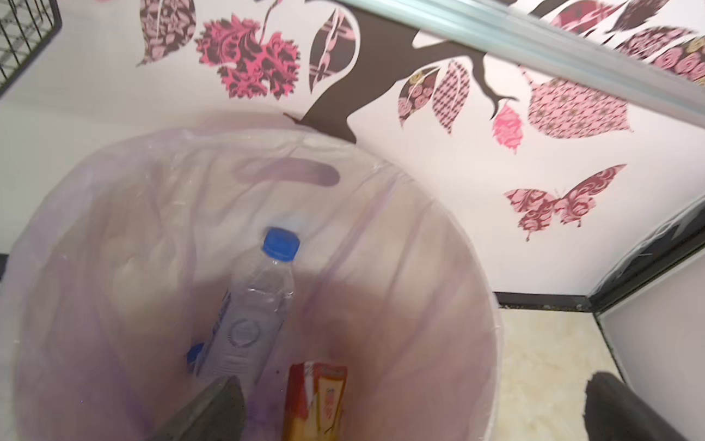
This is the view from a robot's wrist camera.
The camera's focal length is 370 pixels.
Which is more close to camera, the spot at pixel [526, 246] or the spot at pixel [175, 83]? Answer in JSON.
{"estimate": "spot at pixel [175, 83]"}
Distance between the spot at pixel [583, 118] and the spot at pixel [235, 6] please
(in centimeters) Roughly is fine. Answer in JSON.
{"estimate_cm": 39}
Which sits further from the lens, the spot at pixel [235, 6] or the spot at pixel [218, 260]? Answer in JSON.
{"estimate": "spot at pixel [218, 260]"}
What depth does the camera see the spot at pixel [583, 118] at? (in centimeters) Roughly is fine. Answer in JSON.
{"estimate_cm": 39}
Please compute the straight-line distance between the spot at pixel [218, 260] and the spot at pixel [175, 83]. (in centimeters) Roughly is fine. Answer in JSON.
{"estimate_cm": 16}
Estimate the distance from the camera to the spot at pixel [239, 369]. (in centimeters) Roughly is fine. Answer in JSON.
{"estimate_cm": 41}
